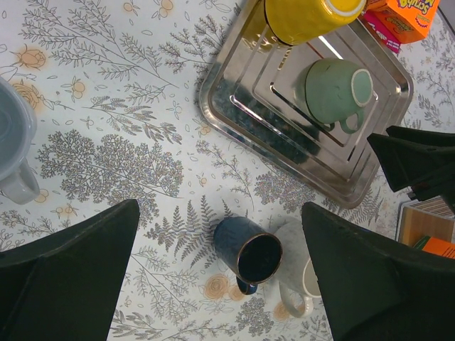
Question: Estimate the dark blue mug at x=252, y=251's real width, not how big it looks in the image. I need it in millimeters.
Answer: Around 59 mm

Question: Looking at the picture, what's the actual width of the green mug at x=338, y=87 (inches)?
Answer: Around 3.4 in

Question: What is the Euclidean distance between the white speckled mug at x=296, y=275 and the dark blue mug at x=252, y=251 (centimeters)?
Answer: Around 6.3 cm

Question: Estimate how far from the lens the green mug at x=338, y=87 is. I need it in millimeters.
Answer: Around 365 mm

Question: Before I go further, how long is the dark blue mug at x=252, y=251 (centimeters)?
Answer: Around 9.2 cm

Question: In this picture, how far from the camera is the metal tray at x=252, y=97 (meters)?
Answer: Around 0.367 m

